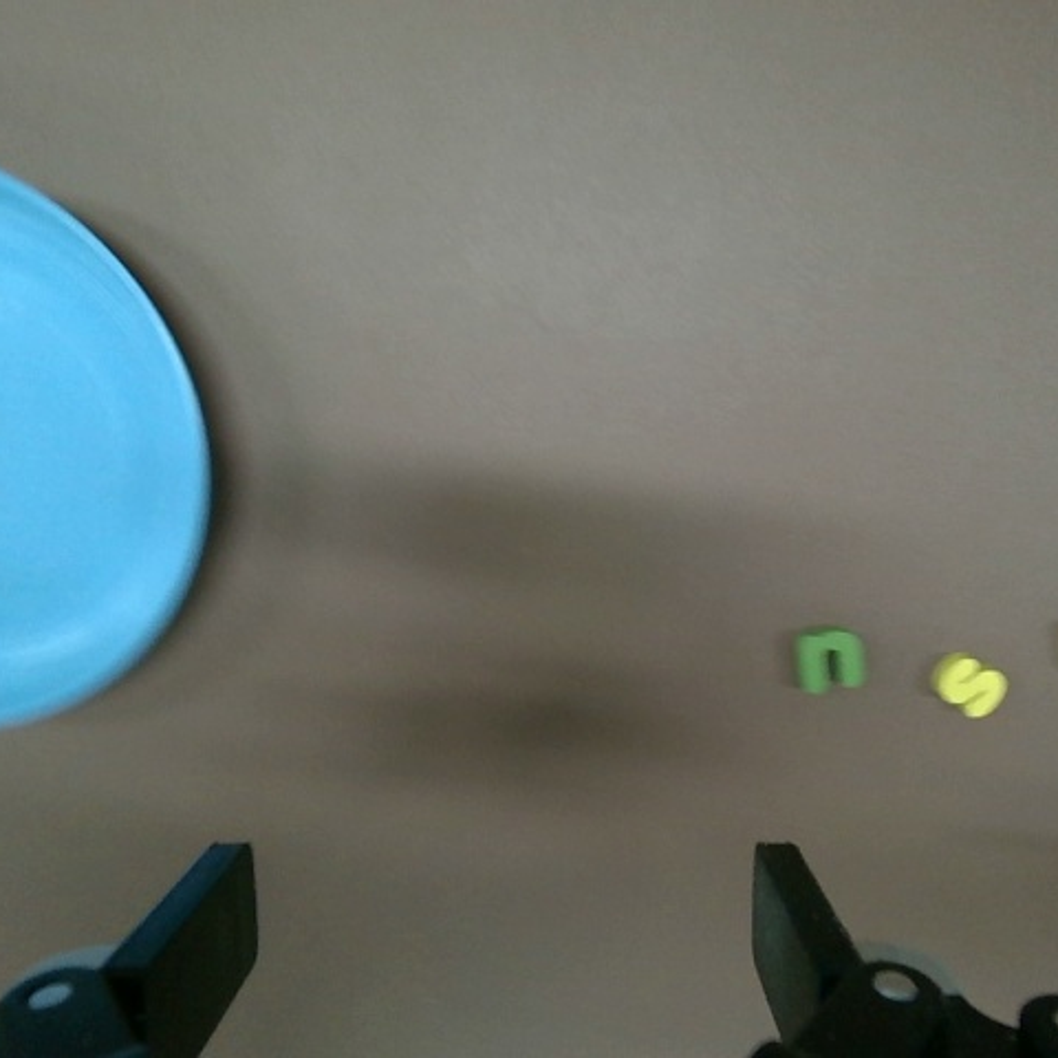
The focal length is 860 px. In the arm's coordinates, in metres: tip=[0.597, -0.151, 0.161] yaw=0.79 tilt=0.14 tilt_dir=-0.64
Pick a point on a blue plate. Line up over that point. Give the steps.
Blue plate: pixel (3, 441)
Going straight down, the gripper lands at: (524, 602)
Gap right in the picture ≈ -0.186 m
Gap up in the picture ≈ 0.067 m
Picture right, in the arm's axes = (cos(yaw), sin(yaw)) = (cos(0.79), sin(0.79)) = (0.704, 0.710)
Picture up, in the arm's axes = (-sin(yaw), cos(yaw)) = (-0.710, 0.704)
Move = gap right * picture right + gap up * picture up = -0.186 * (0.704, 0.710) + 0.067 * (-0.710, 0.704) = (-0.179, -0.085) m
Target = tip + move = (0.597, -0.151) + (-0.179, -0.085) = (0.418, -0.236) m
Distance to move = sqrt((-0.179)^2 + (-0.085)^2) = 0.198 m
Lined up to begin with (within 0.02 m)? 0.198 >= 0.02, so no
